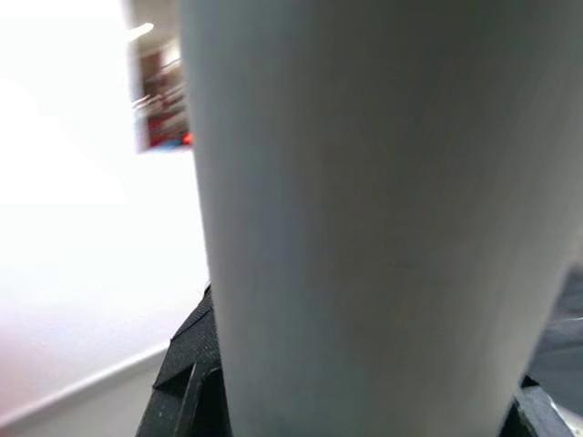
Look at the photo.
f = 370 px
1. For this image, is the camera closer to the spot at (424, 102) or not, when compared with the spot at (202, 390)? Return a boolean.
true
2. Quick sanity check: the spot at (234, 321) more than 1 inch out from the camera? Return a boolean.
true
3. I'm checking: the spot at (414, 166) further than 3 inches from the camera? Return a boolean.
false
